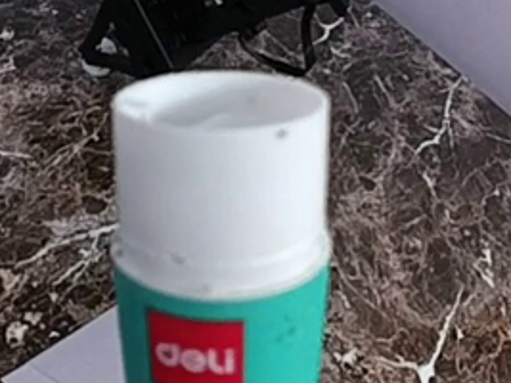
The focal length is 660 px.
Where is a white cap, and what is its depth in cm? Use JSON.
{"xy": [221, 152], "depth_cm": 5.7}
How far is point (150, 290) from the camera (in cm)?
6.2
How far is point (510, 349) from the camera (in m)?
0.48
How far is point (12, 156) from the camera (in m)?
0.44
